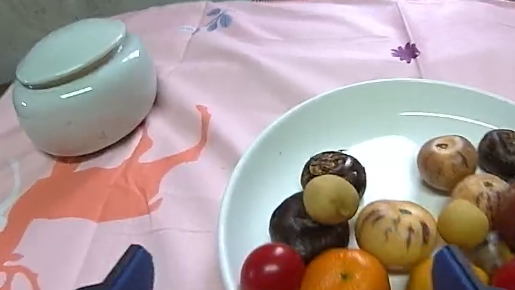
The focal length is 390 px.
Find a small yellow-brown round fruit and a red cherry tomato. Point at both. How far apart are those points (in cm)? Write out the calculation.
Small yellow-brown round fruit: pixel (331, 200), depth ~ 19.1 cm
Red cherry tomato: pixel (271, 270), depth ~ 17.5 cm
Gap in the image plane ~ 4.2 cm
Depth gap = 19.1 - 17.5 = 1.6 cm
Distance = sqrt(gap in the image plane**2 + depth gap**2) = sqrt(4.2**2 + 1.6**2) = 4.5 cm
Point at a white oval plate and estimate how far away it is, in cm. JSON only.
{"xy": [380, 120], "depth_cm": 29.2}
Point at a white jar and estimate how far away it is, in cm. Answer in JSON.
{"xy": [85, 86], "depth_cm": 27.1}
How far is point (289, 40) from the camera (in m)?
0.409
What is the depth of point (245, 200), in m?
0.229
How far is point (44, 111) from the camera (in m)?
0.266
